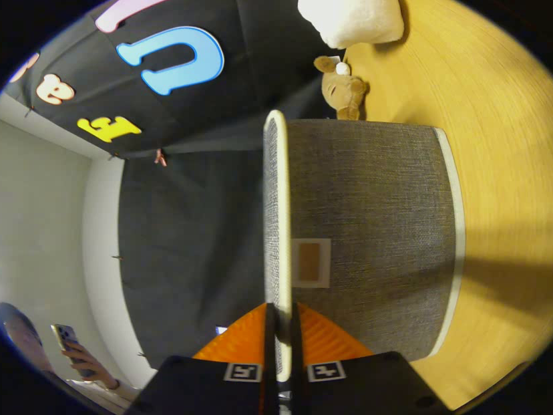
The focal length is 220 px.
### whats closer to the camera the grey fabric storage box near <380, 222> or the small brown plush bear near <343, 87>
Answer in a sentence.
Pretty sure it's the grey fabric storage box.

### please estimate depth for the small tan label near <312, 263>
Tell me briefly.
Close to 5.7 inches.

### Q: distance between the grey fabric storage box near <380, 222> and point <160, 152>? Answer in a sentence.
It's about 58.4 inches.

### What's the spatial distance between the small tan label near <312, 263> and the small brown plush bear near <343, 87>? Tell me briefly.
roughly 15.1 inches

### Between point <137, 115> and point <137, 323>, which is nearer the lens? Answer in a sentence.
Point <137, 115> sits closer.

